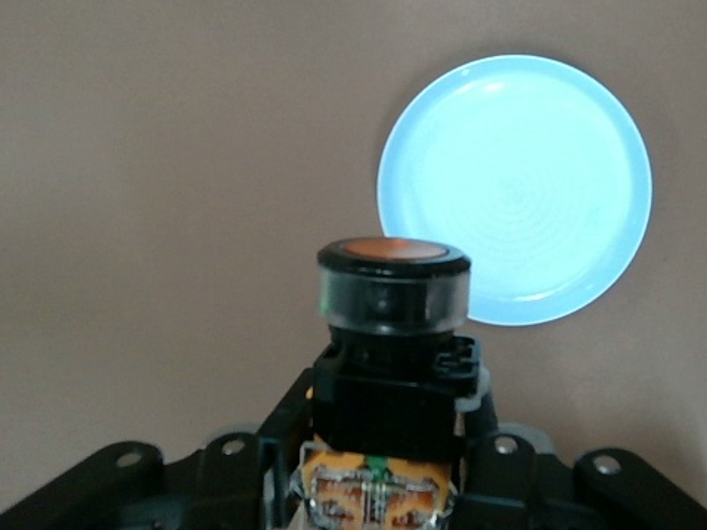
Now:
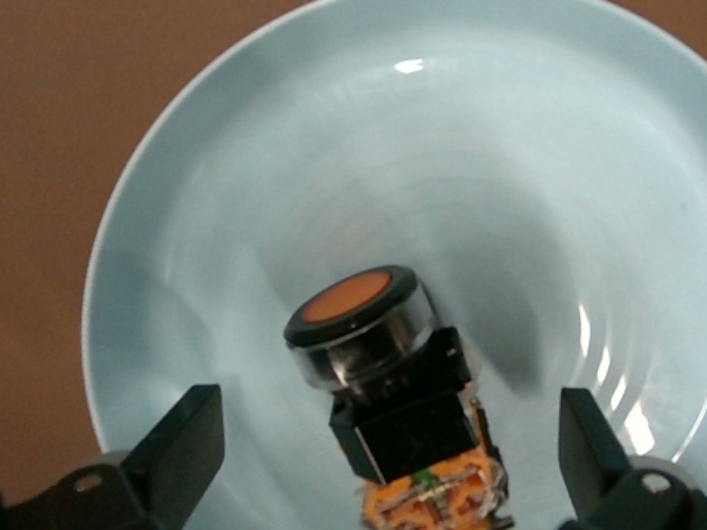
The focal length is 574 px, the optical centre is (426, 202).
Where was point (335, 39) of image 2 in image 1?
[491, 69]
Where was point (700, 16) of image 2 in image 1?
[628, 85]
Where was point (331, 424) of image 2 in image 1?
moved
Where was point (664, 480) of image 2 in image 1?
on the gripper
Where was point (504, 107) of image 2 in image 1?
[546, 105]
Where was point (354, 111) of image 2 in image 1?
[491, 96]
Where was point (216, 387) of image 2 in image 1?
on the gripper
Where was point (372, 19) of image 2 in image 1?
[506, 65]
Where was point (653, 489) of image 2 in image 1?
on the gripper
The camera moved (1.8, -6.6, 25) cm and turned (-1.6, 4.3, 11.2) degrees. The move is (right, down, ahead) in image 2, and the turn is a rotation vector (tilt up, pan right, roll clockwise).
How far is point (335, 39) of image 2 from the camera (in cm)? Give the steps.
Same point in image 1: (491, 69)
Lens distortion: small
With the camera's turn undone = (491, 69) rotated by (1.6, -4.3, -11.2) degrees = (420, 47)
Shift in x = 420 − 335 = 85 px
Pixels from centre = 420 − 426 = -6 px
Depth = (focal length × move right − pixels from centre × move ahead) ÷ shift = (574 × 1.8 − (-6) × 25) ÷ 85 = (1033.2 − (-150)) ÷ 85 = 1183.2 ÷ 85 = 13.9 cm
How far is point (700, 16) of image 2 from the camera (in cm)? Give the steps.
Same point in image 1: (628, 85)
Lens distortion: small
With the camera's turn undone = (628, 85) rotated by (1.6, -4.3, -11.2) degrees = (555, 39)
Shift in x = 555 − 700 = -145 px
Pixels from centre = 555 − 426 = 129 px
Depth = (focal length × move right − pixels from centre × move ahead) ÷ shift = (574 × 1.8 − 129 × 25) ÷ (-145) = (1033.2 − 3225) ÷ (-145) = -2191.8 ÷ (-145) = 15.1 cm
